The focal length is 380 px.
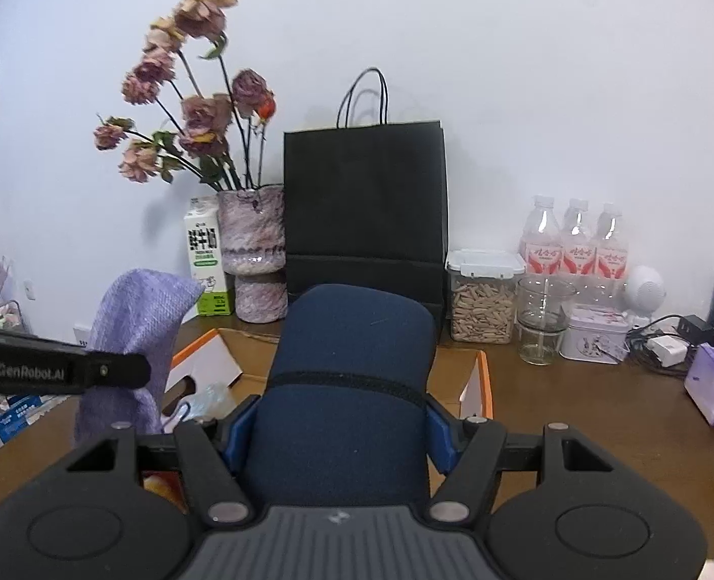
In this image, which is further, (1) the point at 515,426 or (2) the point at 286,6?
(2) the point at 286,6

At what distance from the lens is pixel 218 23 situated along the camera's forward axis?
1.187ft

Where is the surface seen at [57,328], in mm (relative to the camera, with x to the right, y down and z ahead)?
(-1204, 138, 1161)

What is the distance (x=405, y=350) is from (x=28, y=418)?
163.8 centimetres

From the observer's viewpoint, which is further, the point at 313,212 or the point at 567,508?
the point at 313,212

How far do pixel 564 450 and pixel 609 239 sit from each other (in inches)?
22.80

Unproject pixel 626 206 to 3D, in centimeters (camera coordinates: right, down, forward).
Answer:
(46.1, -14.9, 51.2)

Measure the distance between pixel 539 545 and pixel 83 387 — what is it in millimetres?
172

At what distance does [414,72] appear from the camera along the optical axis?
0.56 metres

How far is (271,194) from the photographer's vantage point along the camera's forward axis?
60.5 cm

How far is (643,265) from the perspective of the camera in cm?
50.6

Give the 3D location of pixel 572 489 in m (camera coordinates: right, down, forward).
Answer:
(0.041, 0.036, 0.055)

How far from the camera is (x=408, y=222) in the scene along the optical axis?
534mm

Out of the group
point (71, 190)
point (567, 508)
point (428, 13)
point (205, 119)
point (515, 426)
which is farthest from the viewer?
point (71, 190)

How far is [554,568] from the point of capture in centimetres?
3.7

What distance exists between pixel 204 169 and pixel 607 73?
0.72 m

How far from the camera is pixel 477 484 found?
0.06 metres

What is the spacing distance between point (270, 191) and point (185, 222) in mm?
197

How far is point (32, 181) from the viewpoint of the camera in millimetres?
970

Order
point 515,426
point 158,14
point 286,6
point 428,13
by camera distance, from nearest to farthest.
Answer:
point 515,426 < point 428,13 < point 286,6 < point 158,14

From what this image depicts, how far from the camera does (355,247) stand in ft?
1.88

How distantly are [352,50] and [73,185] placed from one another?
36.70 inches

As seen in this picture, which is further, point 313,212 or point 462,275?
point 313,212
